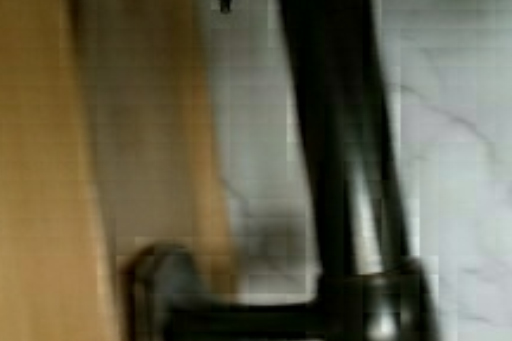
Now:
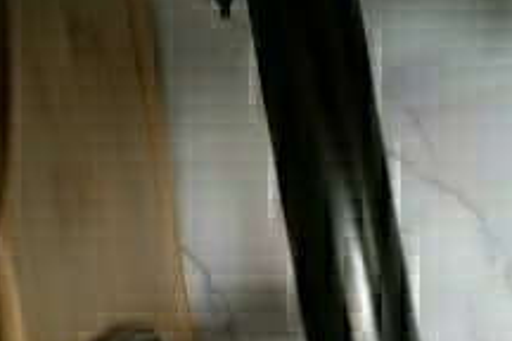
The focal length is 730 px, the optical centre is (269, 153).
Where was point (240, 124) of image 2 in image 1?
[265, 67]
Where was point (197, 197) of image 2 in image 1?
[233, 133]
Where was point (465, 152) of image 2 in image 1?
[473, 86]
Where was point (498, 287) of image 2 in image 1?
[503, 205]
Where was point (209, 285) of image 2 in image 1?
[246, 210]
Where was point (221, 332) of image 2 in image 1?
[257, 251]
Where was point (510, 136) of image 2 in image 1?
out of view
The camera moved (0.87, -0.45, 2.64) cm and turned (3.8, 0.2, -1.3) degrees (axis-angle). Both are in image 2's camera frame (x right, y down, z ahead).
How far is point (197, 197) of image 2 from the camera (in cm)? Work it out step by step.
Match in image 1: (233, 133)
Lens distortion: small
Without the rotation = (233, 133) rotated by (-3.8, -0.2, 1.3) degrees = (230, 181)
Parallax in x = 230 - 197 = 33 px
Pixels from centre = 230 - 269 = -39 px
Depth = (focal length × move right - pixels from centre × move ahead) / parallax = (730 × 0.87 - (-39) × 2.64) / 33 = (635.1 - (-102.96)) / 33 = 738.06 / 33 = 22.4 cm
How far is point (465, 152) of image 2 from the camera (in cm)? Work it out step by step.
Match in image 1: (473, 86)
Lens distortion: small
Without the rotation = (473, 86) rotated by (-3.8, -0.2, 1.3) degrees = (470, 139)
Parallax in y = 139 - 152 = -13 px
Pixels from centre = 139 - 153 = -14 px
Depth = (focal length × move down - pixels from centre × move ahead) / parallax = (730 × (-0.45) - (-14) × 2.64) / (-13) = (-328.5 - (-36.96)) / (-13) = -291.54 / (-13) = 22.4 cm
